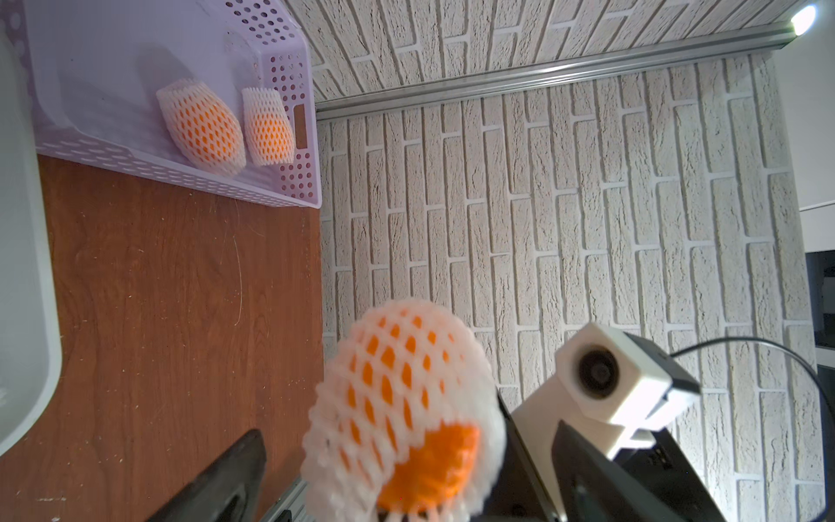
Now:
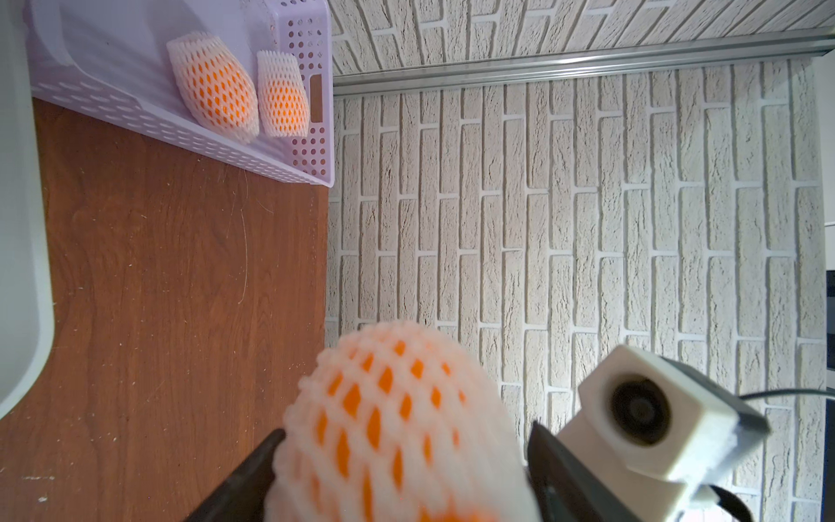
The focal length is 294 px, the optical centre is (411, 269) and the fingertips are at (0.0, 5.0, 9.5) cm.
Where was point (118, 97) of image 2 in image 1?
[112, 149]
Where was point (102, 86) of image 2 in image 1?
[98, 141]
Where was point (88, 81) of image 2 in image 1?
[86, 138]
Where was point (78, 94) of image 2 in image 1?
[78, 148]
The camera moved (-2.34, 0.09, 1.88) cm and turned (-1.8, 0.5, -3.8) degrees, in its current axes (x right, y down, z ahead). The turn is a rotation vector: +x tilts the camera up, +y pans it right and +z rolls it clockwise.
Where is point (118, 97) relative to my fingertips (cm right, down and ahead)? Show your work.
In image 1: (112, 149)
Lens distortion: small, but non-square pixels can throw off triangulation
Estimated depth ~ 18.2 cm
Right of the camera ~ -18.2 cm
Down from the camera ~ -10.0 cm
Offset = (right, down, depth) - fingertips = (-18.2, -10.0, 18.2) - (0.0, 5.0, 9.5) = (-18.2, -15.0, 8.7) cm
Between the fingers? no
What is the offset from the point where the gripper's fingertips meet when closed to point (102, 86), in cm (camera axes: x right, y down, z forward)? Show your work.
In image 1: (98, 141)
Lens distortion: small, but non-square pixels can throw off triangulation
Estimated depth ~ 16.8 cm
Right of the camera ~ -17.7 cm
Down from the camera ~ -9.9 cm
Offset = (right, down, depth) - fingertips = (-17.7, -9.9, 16.8) - (0.0, 5.0, 9.5) = (-17.7, -14.9, 7.3) cm
Between the fingers? no
